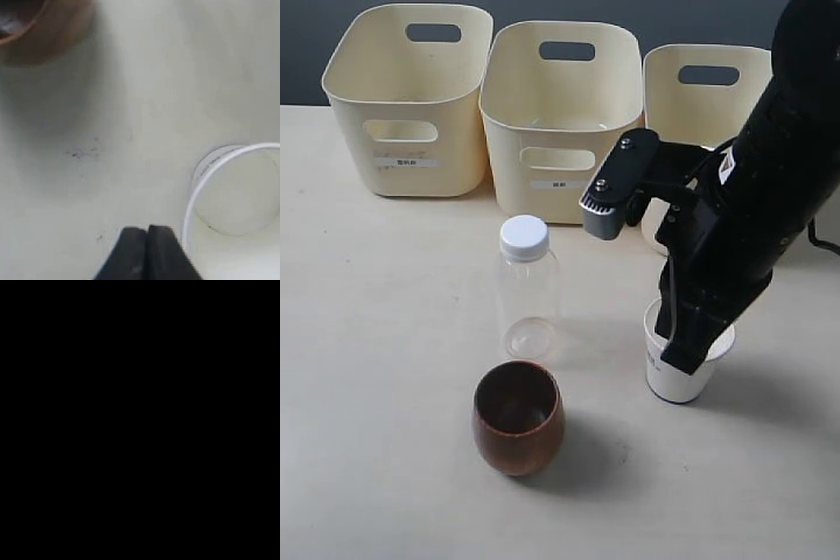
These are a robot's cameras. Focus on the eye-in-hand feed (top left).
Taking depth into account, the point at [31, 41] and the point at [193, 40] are ninety-nine millimetres apart.
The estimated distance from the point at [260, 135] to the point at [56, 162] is one hundred nineteen millimetres.
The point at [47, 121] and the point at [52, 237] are sixty-nine millimetres apart.
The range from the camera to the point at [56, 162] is two hundred fifty-six millimetres.
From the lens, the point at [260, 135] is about two hundred forty-six millimetres away.
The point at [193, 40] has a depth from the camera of two hundred forty-two millimetres.
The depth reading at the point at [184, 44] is two hundred forty-three millimetres.
